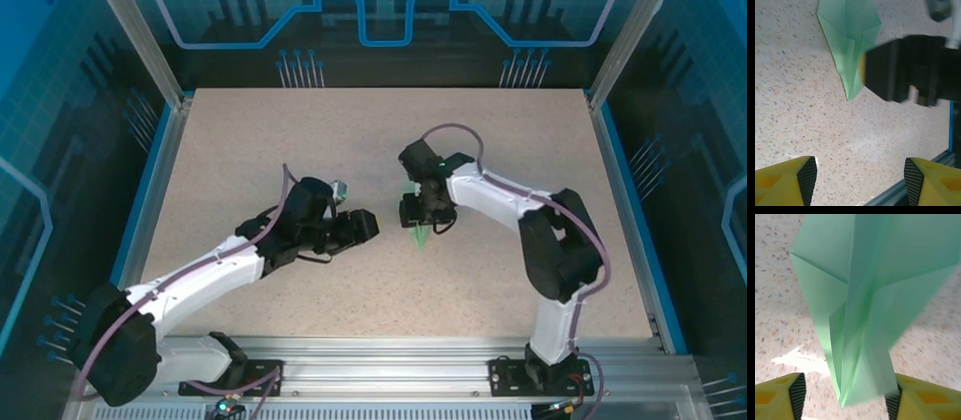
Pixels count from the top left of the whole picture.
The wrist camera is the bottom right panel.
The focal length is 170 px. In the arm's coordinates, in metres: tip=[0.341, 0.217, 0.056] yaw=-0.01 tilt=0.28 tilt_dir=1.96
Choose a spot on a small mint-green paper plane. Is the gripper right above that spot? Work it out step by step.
Small mint-green paper plane: at (867, 299)
Going straight down, the gripper lands at: (850, 350)
Error right in the picture ≈ 0.013 m
Error up in the picture ≈ 0.040 m
Picture right, in the arm's axes = (cos(yaw), sin(yaw)) = (cos(-0.01), sin(-0.01)) = (1.000, -0.010)
Picture up, in the arm's axes = (-sin(yaw), cos(yaw)) = (0.010, 1.000)
Move = error right * picture right + error up * picture up = 0.013 * (1.000, -0.010) + 0.040 * (0.010, 1.000) = (0.013, 0.040) m
Goal = tip + move = (0.341, 0.217) + (0.013, 0.040) = (0.354, 0.257) m
Distance to move = sqrt(0.013^2 + 0.040^2) = 0.042 m
Lined up (within 0.02 m)? 0.042 >= 0.02, so no
